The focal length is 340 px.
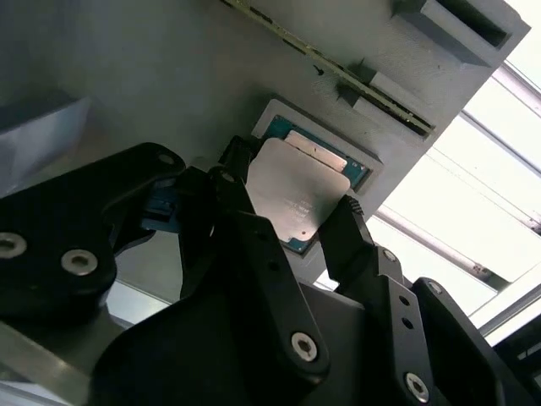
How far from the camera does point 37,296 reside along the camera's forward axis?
0.182ft

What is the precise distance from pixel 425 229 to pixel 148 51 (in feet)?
0.530

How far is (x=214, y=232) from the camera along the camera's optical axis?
0.326 ft

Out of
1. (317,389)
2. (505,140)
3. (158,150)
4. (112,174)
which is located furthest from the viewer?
(505,140)

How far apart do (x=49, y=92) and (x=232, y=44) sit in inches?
3.23

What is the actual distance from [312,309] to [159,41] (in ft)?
0.383

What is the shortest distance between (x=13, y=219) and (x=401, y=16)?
0.457 ft

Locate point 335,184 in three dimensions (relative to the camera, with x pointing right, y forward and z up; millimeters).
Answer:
(29, 146, 7)

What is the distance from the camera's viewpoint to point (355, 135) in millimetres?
149

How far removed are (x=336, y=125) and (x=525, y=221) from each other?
12.3 cm

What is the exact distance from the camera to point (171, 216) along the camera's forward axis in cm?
10.7

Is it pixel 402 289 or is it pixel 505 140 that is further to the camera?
pixel 505 140

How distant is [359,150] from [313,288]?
73 mm

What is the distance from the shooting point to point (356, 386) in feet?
0.227

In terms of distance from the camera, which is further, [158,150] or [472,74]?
[472,74]

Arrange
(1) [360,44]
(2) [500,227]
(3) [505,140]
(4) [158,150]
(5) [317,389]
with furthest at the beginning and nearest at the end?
(2) [500,227]
(3) [505,140]
(1) [360,44]
(4) [158,150]
(5) [317,389]

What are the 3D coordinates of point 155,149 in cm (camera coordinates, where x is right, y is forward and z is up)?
(-3.8, 11.1, 1.7)

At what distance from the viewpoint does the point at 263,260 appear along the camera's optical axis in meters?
0.080

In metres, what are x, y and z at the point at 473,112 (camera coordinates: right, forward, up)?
(0.093, 0.151, 0.040)

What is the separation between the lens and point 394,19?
0.421 ft

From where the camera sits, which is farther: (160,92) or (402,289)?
(160,92)

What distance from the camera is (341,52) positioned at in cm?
13.4

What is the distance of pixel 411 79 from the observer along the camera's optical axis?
13.8 centimetres
